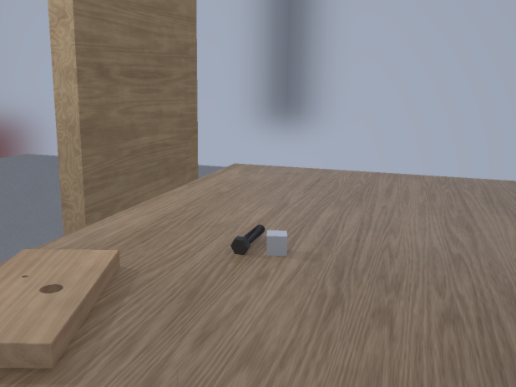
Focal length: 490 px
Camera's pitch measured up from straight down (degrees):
78
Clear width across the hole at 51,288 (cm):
1.6
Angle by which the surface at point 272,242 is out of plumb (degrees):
0
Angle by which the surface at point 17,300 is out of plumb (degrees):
90
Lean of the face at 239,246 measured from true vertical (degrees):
0
